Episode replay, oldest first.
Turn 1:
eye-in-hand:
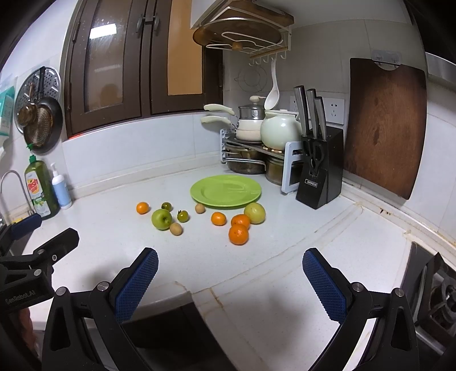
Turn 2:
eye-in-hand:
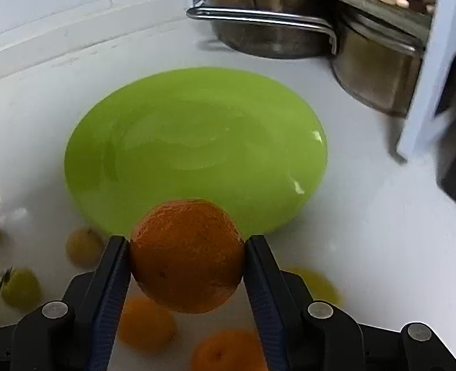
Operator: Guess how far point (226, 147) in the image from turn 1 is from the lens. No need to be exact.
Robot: roughly 710 millimetres
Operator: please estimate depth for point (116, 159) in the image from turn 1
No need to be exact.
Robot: roughly 597 millimetres
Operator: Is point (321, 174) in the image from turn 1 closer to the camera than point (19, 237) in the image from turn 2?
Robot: nope
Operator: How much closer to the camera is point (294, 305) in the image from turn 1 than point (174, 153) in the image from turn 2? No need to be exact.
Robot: 75 millimetres
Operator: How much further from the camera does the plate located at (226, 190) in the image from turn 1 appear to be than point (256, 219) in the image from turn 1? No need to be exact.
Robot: roughly 177 millimetres
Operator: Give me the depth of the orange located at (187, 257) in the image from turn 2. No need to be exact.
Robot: roughly 105 millimetres
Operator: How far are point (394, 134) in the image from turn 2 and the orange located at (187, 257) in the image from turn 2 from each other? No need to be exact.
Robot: roughly 284 millimetres
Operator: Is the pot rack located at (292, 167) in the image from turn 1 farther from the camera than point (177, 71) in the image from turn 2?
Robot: yep
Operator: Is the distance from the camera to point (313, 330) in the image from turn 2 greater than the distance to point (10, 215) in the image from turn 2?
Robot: nope
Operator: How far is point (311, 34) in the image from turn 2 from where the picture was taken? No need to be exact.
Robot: roughly 382 millimetres
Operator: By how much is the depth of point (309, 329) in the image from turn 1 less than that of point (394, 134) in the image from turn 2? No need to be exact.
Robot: 136 millimetres
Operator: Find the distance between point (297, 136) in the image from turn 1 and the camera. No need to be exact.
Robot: roughly 487 millimetres
